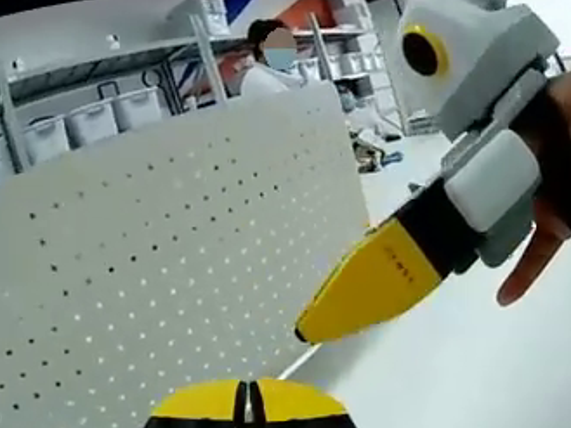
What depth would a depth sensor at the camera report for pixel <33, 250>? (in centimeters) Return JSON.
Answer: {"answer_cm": 26.4}
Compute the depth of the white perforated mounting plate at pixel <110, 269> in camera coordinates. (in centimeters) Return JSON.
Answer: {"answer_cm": 31.9}
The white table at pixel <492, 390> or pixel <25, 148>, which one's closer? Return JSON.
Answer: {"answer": "white table at pixel <492, 390>"}
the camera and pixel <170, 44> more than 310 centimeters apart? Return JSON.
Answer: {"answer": false}
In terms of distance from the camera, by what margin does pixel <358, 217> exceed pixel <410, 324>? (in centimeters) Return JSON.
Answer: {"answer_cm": 8.4}
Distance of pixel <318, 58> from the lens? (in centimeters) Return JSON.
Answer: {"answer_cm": 363.5}
